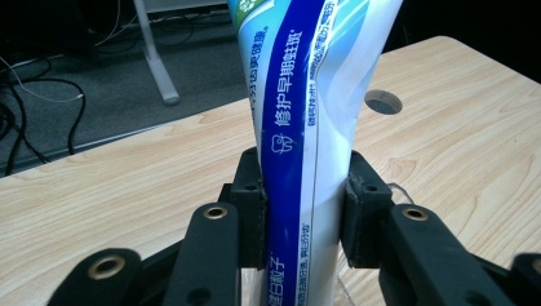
1. What's the camera depth reading for the point at x=185, y=52? In centimetres, please. Number only.
154.3
2. Depth reading at the toothpaste tube at x=301, y=128? In centimetres, please. Number only.
7.9
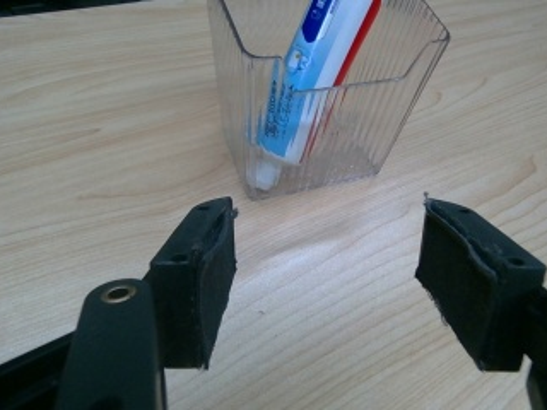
3. What's the camera depth reading for the point at x=325, y=386? In centimetres, please. Number only.
18.0
4. Depth reading at the point at x=407, y=340? In centimetres, please. Number only.
19.6
